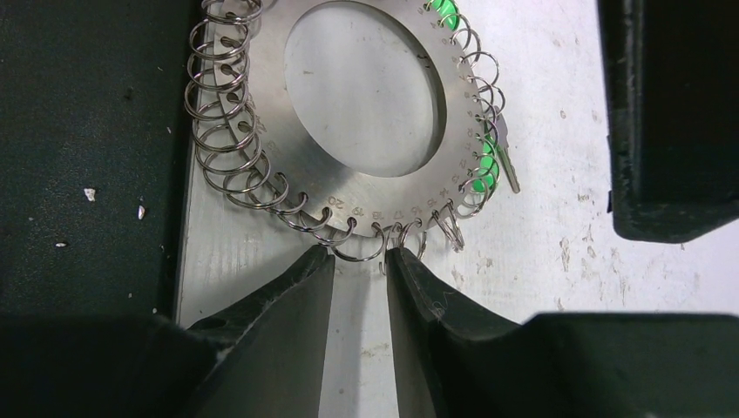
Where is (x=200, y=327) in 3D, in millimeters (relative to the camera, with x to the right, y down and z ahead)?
(-33, 23, 74)

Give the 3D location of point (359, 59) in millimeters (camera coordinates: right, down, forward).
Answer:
(-4, -71, 181)

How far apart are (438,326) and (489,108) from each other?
0.175 m

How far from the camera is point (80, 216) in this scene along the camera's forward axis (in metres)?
0.114

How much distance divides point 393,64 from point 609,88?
0.146 metres

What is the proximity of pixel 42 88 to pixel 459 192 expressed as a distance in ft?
0.546

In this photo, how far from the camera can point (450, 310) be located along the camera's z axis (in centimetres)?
8.2

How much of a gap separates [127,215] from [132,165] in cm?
1.7

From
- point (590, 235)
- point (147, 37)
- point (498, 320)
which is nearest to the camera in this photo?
point (498, 320)

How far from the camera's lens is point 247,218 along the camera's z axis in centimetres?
14.1

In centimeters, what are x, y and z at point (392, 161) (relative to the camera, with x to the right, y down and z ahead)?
(1.2, -2.2, 18.2)

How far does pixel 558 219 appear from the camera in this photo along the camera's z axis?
0.247 meters

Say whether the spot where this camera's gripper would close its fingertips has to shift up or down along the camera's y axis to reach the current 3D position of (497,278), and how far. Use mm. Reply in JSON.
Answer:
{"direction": "down", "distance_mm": 20}

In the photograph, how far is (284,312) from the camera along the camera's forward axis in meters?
0.083

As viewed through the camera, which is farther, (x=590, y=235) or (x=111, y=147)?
(x=590, y=235)

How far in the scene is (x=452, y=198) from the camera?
187 millimetres

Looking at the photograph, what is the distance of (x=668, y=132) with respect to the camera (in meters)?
0.061

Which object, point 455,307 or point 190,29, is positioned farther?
point 190,29

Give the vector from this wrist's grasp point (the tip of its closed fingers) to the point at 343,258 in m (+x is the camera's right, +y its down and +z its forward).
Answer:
(-0.007, 0.003, 0.010)

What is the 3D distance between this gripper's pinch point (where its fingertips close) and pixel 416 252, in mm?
41

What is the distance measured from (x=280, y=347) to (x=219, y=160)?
0.291ft

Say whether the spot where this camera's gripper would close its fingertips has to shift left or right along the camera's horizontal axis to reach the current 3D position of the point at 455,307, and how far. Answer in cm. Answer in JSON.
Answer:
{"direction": "right", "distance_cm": 2.3}

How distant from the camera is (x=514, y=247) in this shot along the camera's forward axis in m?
0.219

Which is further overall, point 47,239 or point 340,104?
point 340,104

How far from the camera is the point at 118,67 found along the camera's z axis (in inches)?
4.95

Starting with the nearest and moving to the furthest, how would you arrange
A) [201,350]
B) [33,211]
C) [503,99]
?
1. [201,350]
2. [33,211]
3. [503,99]

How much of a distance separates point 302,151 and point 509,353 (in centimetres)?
12.4
